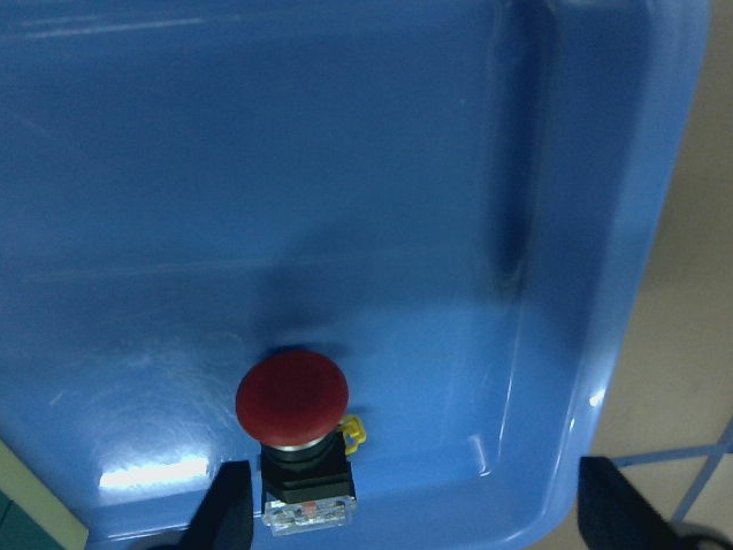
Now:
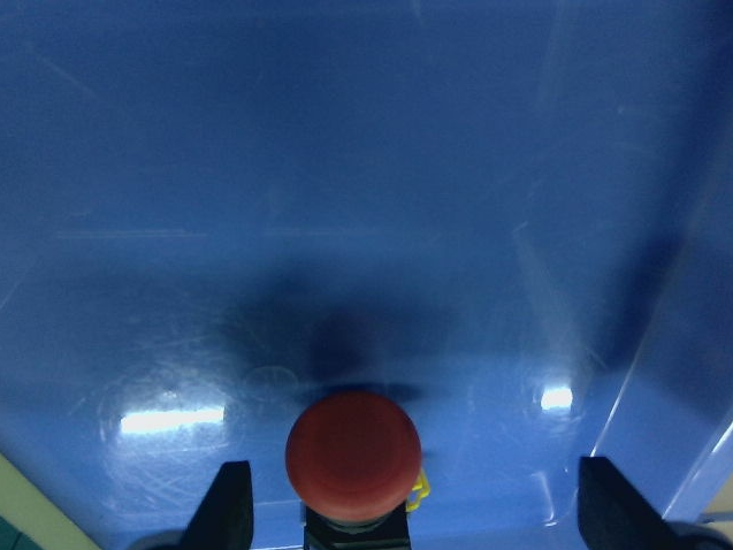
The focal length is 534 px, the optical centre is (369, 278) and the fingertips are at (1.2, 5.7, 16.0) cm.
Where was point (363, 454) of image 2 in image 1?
[299, 395]
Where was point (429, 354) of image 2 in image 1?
[351, 311]
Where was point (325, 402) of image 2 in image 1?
[268, 360]
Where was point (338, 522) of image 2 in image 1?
[283, 457]
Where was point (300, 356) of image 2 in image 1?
[244, 321]
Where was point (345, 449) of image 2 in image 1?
[285, 392]
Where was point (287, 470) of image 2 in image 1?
[237, 414]
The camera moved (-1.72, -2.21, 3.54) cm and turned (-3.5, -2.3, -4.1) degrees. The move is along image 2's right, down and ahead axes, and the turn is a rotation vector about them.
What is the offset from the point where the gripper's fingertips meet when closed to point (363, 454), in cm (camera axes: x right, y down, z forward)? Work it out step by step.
In image 1: (299, 395)
Lens distortion: small
With the camera's turn undone = (299, 395) rotated by (3.5, 2.3, 4.1) degrees = (314, 356)
Parallax in y = 356 - 454 = -98 px
Pixels from centre = 356 - 278 = 78 px
Depth = (focal length * move down - pixels from centre * move ahead) / parallax = (534 * (-2.21) - 78 * 3.54) / (-98) = (-1180.14 - 276.12) / (-98) = -1456.26 / (-98) = 14.9 cm
Right of the camera = (x - centre x) * depth / focal length = (363 - 369) * 14.9 / 534 = -0.2 cm
Down from the camera = (y - centre y) * depth / focal length = (454 - 278) * 14.9 / 534 = 4.9 cm
From the fingertips = (right, down, depth) - fingertips = (-0.2, 4.9, 14.9) - (1.2, 5.7, 16.0) = (-1.4, -0.8, -1.1) cm
Is that point where the fingertips would close? yes
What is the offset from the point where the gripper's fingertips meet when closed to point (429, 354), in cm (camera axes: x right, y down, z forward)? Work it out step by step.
In image 1: (351, 311)
Lens distortion: small
With the camera's turn undone = (351, 311) rotated by (3.5, 2.3, 4.1) degrees = (371, 278)
Parallax in y = 278 - 354 = -76 px
Pixels from centre = 278 - 278 = 0 px
Depth = (focal length * move down - pixels from centre * move ahead) / parallax = (534 * (-2.21) - 0 * 3.54) / (-76) = (-1180.14 - 0) / (-76) = -1180.14 / (-76) = 15.5 cm
Right of the camera = (x - centre x) * depth / focal length = (429 - 369) * 15.5 / 534 = 1.7 cm
Down from the camera = (y - centre y) * depth / focal length = (354 - 278) * 15.5 / 534 = 2.2 cm
From the fingertips = (right, down, depth) - fingertips = (1.7, 2.2, 15.5) - (1.2, 5.7, 16.0) = (0.5, -3.5, -0.5) cm
Is that point where the fingertips would close? no
